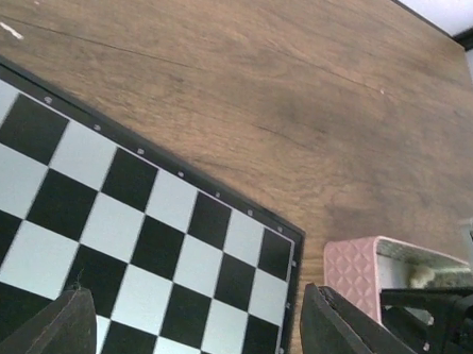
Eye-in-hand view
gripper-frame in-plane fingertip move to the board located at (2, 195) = left by 99 millimetres; down by 32 millimetres
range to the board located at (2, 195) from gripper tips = 152 millimetres
